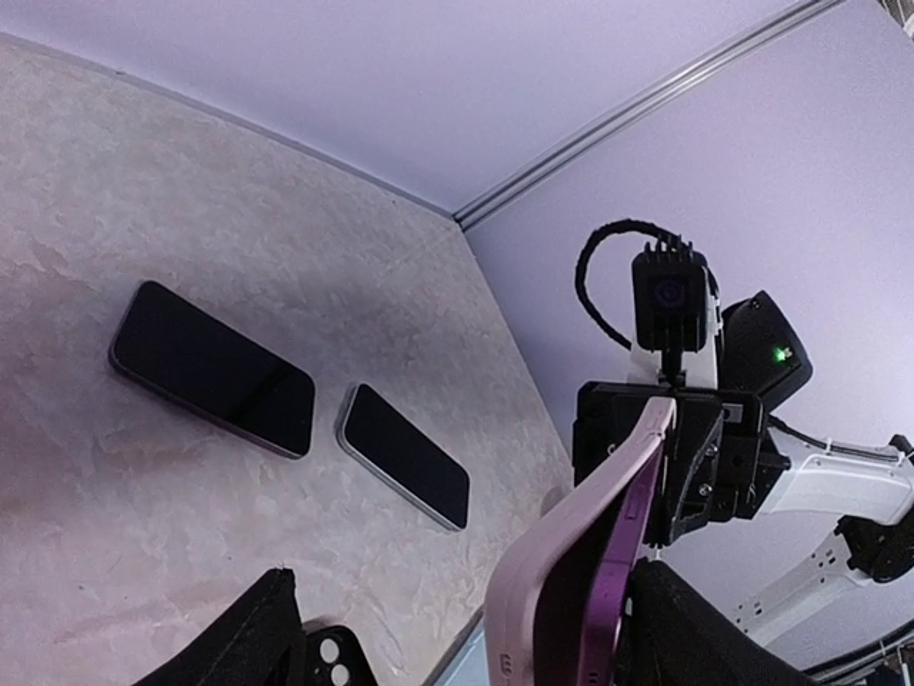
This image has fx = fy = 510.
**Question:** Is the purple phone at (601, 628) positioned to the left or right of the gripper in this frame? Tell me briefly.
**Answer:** Right, I think.

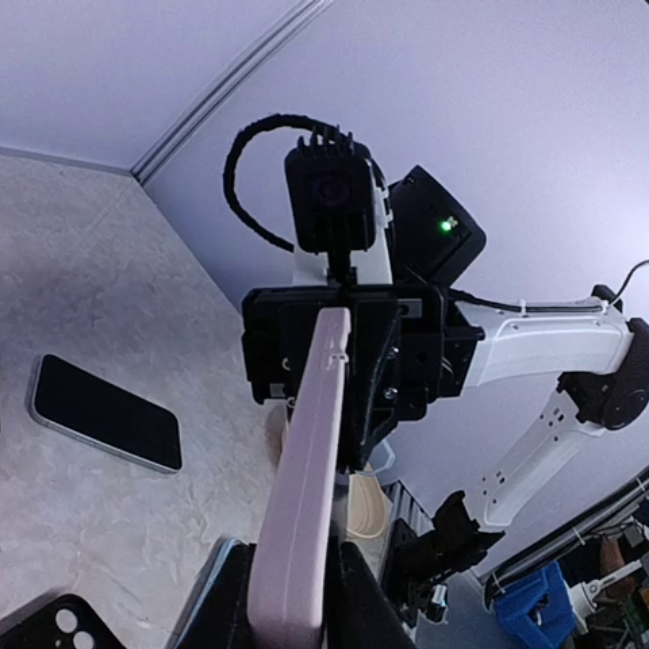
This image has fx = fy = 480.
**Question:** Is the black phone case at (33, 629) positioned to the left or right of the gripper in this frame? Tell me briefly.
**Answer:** Left, I think.

